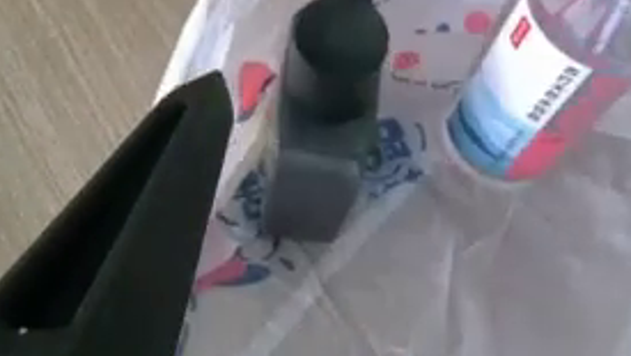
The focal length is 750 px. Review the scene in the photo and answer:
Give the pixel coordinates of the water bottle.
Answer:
(567, 31)

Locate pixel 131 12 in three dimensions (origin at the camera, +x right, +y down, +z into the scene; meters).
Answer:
(-0.089, -0.084, 0.396)

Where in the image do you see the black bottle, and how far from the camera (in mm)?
(322, 113), 267 mm

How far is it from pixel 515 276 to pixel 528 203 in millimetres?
37

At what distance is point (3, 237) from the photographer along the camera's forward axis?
13.84 inches

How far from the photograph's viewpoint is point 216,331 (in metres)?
0.336

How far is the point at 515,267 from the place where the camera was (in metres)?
0.340

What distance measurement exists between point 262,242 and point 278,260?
11 mm

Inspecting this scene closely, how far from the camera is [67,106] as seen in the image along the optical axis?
1.230 ft

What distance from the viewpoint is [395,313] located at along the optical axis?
13.29 inches

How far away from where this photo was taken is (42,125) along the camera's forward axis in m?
0.371

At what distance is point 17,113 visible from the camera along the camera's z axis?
14.61 inches

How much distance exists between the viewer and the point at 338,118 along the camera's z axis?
0.269 m

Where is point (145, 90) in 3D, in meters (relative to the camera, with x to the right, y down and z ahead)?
(-0.079, -0.043, 0.381)
